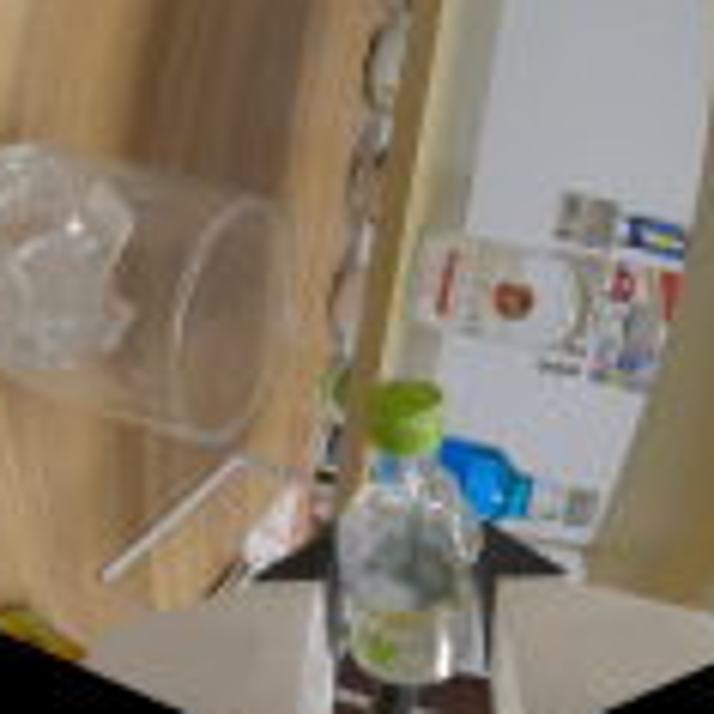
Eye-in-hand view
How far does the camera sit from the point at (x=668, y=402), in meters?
0.30 m
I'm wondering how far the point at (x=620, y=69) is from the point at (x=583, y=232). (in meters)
0.65 m
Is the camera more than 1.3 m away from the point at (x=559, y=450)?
yep
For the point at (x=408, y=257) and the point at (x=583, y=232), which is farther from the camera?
the point at (x=583, y=232)
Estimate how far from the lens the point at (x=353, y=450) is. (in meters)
0.20 m
